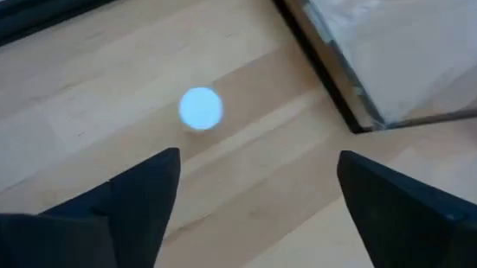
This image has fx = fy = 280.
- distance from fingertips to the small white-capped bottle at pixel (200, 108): 7 centimetres
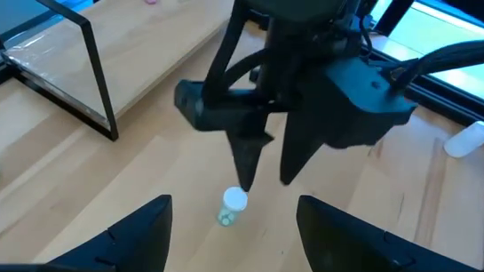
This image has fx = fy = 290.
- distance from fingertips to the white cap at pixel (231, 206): 20 centimetres
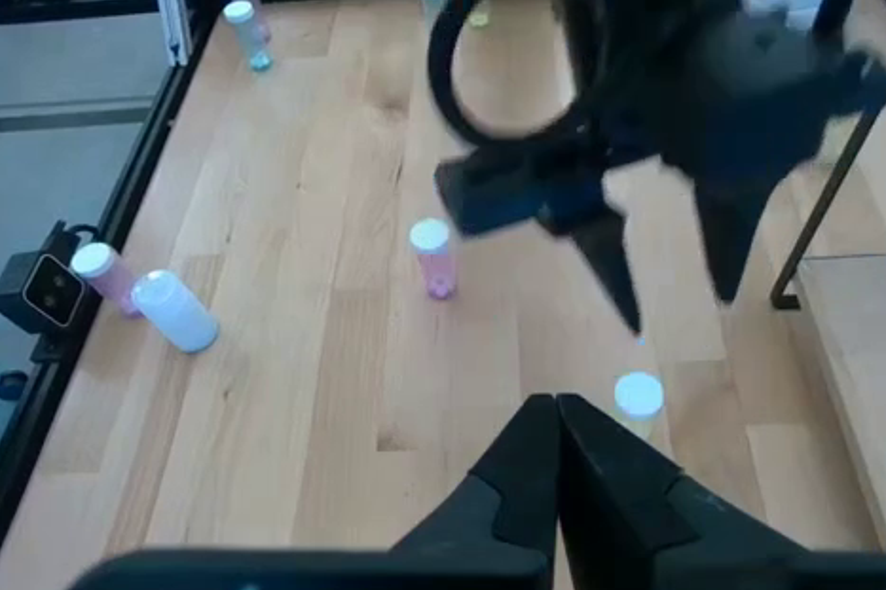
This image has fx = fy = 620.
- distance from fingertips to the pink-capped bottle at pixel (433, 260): 32 centimetres
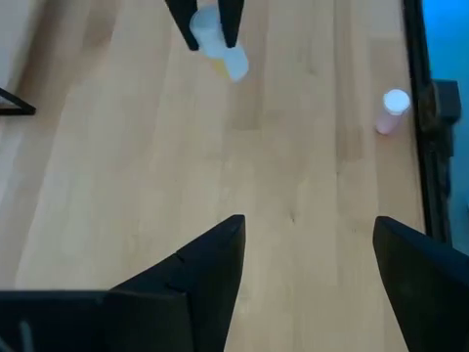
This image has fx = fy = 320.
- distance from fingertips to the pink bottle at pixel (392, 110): 26 centimetres
